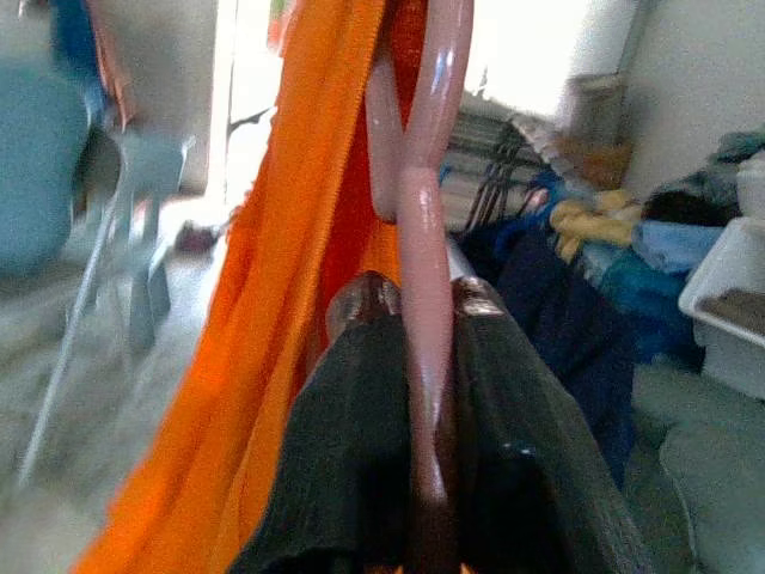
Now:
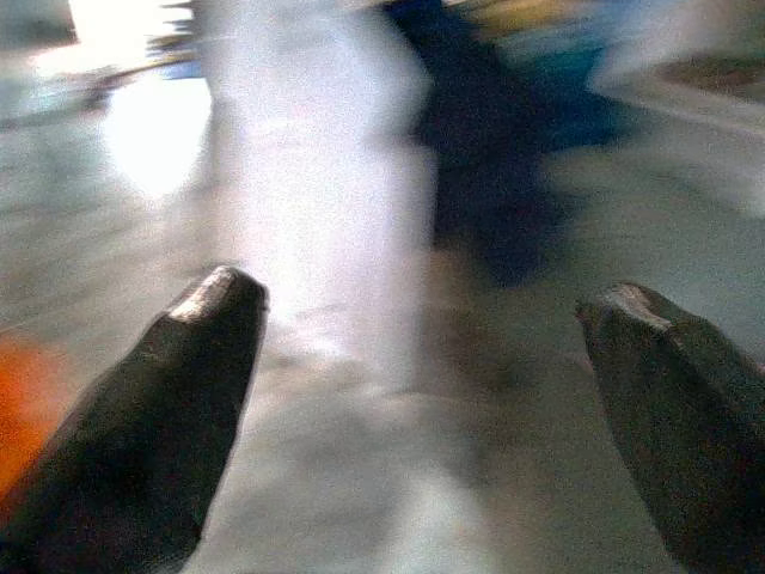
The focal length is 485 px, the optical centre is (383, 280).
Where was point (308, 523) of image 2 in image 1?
out of view
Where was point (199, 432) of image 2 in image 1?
on the gripper
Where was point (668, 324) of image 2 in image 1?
on the gripper
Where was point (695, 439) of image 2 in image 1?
on the gripper
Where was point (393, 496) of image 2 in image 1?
out of view
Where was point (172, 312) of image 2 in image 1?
on the gripper
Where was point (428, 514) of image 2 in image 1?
out of view
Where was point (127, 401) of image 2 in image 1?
on the gripper
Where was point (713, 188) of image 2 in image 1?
out of view
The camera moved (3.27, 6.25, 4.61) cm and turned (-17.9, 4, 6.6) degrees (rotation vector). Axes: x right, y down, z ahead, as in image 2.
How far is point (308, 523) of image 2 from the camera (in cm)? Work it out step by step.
Match in image 1: out of view, so can't triangulate
Depth by eye ≈ 84.6 cm
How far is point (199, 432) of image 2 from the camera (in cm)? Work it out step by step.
Match in image 1: it moves with the camera, so can't triangulate
Depth by eye ≈ 7.0 cm
